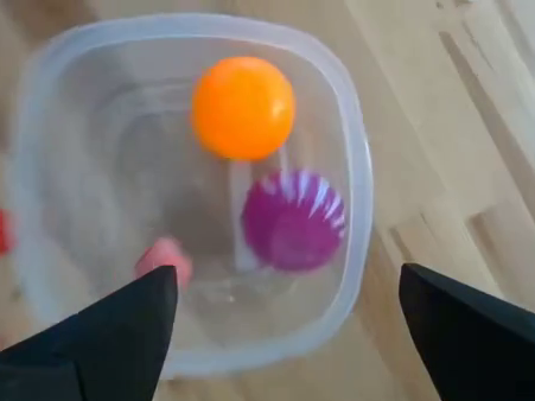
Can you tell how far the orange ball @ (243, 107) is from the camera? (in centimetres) roughly 18.0 centimetres
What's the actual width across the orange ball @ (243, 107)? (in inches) roughly 1.9 inches
